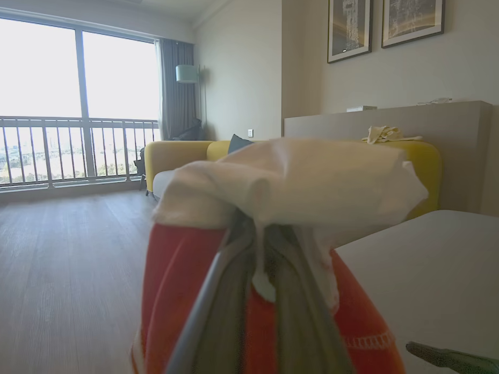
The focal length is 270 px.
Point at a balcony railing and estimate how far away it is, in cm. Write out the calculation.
Position in the image: (41, 150)
Edge pixels: (68, 118), (68, 181)
Apparent size = 181 - 118 = 63 px
Physical size ≈ 72.6 cm
Distance = focal length * physical size / apparent size = 270 * 72.6 / 63 = 311.1 cm
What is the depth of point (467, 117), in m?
1.28
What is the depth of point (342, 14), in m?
2.16
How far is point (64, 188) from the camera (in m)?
2.96
